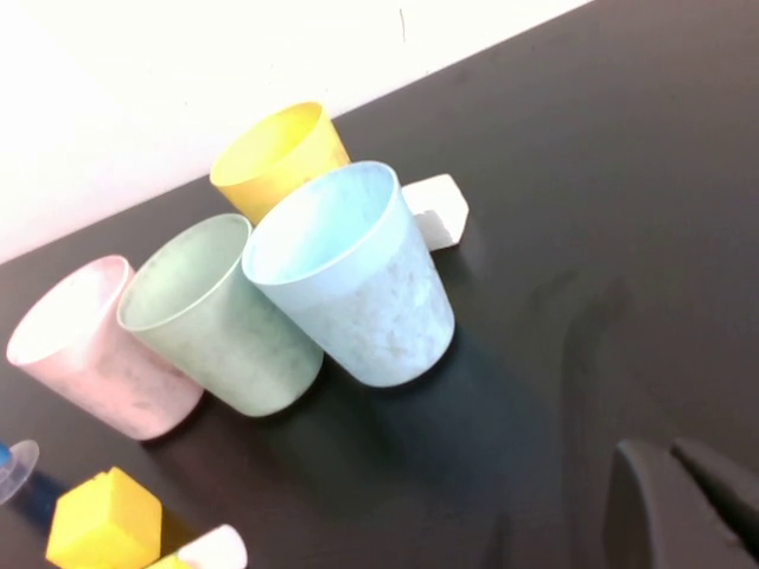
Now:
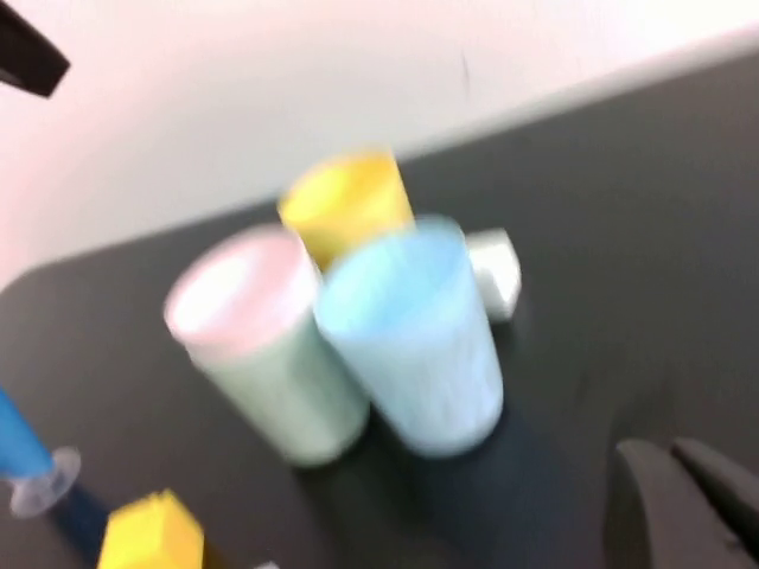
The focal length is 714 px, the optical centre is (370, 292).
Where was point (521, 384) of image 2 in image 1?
[470, 311]
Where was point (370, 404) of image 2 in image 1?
[321, 350]
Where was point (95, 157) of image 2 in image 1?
[28, 139]
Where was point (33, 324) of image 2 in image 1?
out of view
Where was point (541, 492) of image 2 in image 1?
[495, 418]
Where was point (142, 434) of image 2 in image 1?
hidden
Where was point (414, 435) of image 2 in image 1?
[362, 372]
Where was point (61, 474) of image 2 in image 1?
[19, 464]
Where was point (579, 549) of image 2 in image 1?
[536, 471]
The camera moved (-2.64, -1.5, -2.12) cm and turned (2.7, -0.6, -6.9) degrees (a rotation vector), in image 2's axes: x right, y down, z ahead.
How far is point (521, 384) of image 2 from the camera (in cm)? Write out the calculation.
Same point in image 1: (470, 311)
Lens distortion: small
With the camera's turn undone = (470, 311) rotated by (-2.7, 0.6, 6.9) degrees = (473, 357)
Disparity in x = 473 - 521 = -48 px
Pixels from centre = 473 - 370 = 103 px
Depth = (focal length * move right - pixels from centre * move ahead) / disparity = (714 * (-2.64) - 103 * (-2.12)) / (-48) = (-1884.96 - (-218.36)) / (-48) = -1666.6 / (-48) = 34.7 cm
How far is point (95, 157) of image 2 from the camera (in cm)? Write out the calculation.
Same point in image 1: (28, 139)
Lens distortion: small
With the camera's turn undone = (28, 139) rotated by (-2.7, 0.6, 6.9) degrees = (59, 136)
Disparity in x = 59 - 95 = -36 px
Pixels from centre = 59 - 370 = -311 px
Depth = (focal length * move right - pixels from centre * move ahead) / disparity = (714 * (-2.64) - (-311) * (-2.12)) / (-36) = (-1884.96 - 659.32) / (-36) = -2544.28 / (-36) = 70.7 cm
